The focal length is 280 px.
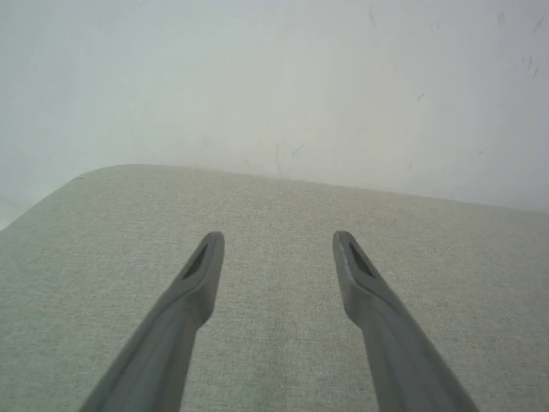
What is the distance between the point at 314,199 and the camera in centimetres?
37.8

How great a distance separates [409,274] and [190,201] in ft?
0.868

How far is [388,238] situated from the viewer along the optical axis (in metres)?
0.305

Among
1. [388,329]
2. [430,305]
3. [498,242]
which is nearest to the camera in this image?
[388,329]

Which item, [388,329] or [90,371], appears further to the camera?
[90,371]

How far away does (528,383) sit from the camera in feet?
0.579

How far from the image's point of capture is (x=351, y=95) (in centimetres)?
48.6

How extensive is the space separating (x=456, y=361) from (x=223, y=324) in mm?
170

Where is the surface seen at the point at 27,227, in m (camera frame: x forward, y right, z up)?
(0.294, -0.257, -0.022)

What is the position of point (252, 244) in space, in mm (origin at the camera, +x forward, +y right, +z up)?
(292, -23, -39)

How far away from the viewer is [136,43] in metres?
0.461

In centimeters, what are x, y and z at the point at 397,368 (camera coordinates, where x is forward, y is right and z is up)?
(6.0, 2.7, -3.6)

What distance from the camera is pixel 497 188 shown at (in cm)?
56.2

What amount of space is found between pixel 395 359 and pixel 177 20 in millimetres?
533

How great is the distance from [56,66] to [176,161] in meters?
0.256

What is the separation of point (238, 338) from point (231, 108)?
41.9 cm

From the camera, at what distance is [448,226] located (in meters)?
0.327

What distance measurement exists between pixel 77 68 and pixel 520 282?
701 millimetres

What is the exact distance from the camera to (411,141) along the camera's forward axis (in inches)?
20.58

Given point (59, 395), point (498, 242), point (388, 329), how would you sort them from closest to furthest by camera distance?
point (388, 329) < point (59, 395) < point (498, 242)

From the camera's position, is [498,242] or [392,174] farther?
[392,174]

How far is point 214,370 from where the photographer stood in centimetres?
18.5

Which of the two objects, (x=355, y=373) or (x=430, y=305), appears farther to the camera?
(x=430, y=305)
